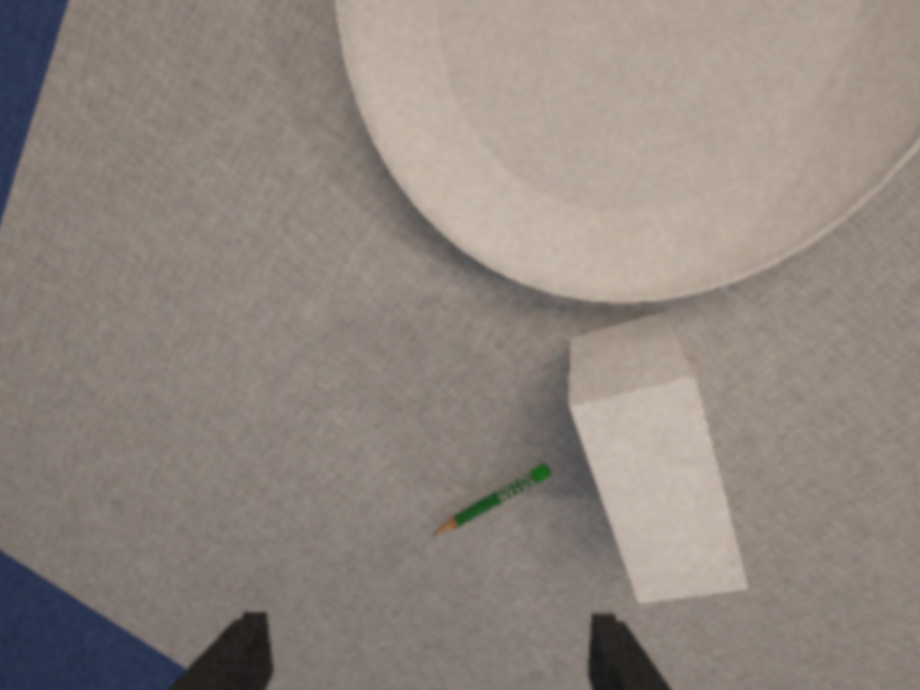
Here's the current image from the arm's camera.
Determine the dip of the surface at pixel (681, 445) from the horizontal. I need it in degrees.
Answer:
0 degrees
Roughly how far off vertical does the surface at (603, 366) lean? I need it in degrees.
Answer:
0 degrees
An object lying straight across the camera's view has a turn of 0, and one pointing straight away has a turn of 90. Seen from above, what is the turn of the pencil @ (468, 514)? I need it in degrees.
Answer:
41 degrees
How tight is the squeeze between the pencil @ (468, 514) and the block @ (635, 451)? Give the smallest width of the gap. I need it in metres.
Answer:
0.034 meters
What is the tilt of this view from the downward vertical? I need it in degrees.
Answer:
25 degrees
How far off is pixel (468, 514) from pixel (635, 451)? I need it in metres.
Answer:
0.143 meters
